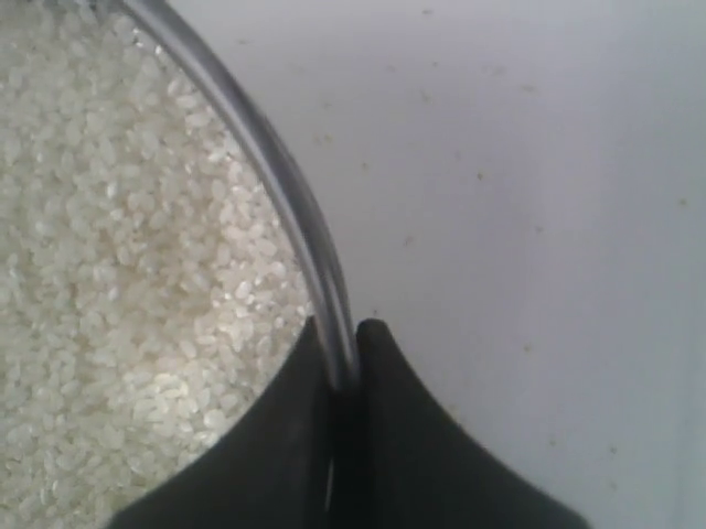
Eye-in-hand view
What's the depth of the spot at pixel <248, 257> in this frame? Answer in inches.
5.3in.
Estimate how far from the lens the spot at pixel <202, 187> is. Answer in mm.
134mm.
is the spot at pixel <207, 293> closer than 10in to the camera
Yes.
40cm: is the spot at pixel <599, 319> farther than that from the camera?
No.
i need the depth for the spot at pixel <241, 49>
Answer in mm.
172mm.
